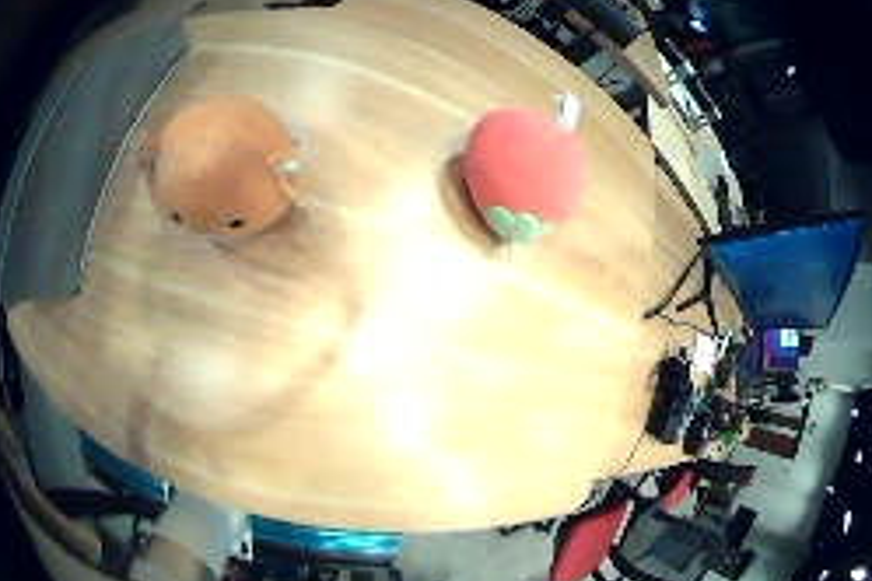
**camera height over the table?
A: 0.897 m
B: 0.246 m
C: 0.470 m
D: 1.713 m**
B: 0.246 m

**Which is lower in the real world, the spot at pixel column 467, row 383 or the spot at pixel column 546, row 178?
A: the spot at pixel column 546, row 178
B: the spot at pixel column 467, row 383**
B: the spot at pixel column 467, row 383

